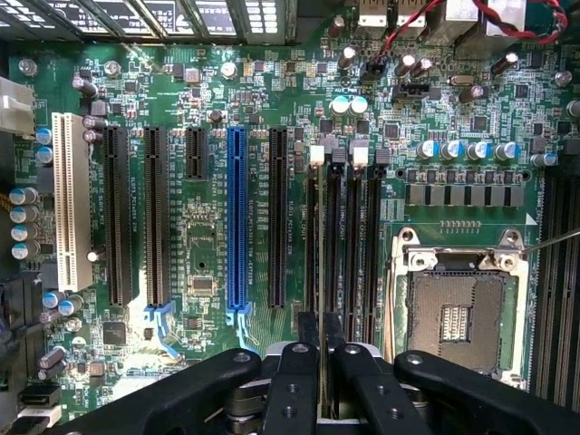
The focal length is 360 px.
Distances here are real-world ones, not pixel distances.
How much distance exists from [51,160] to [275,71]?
0.118 meters

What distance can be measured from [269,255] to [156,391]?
0.329 ft

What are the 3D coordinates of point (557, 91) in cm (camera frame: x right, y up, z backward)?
(13.7, 6.6, -18.0)

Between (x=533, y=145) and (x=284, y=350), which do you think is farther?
(x=533, y=145)

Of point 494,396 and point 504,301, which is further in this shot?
point 504,301

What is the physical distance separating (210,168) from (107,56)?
0.245 ft

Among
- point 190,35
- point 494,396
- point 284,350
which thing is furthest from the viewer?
point 190,35

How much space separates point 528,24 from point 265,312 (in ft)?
0.637

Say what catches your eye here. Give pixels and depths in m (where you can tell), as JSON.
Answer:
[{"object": "processor socket", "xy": [458, 312], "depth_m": 0.187}, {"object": "latch clips", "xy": [317, 154], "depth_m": 0.169}, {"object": "ram", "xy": [323, 372]}]

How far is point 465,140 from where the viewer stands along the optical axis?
0.181 meters

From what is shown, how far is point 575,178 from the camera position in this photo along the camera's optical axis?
0.588 feet

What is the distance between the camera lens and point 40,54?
0.174m

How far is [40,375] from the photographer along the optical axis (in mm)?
177

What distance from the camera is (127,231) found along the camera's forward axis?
180mm

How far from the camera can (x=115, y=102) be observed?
6.98 inches

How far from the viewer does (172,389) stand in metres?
0.087

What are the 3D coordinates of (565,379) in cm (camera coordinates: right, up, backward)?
(15.0, -8.6, -19.2)

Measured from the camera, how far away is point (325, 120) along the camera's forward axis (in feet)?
0.590
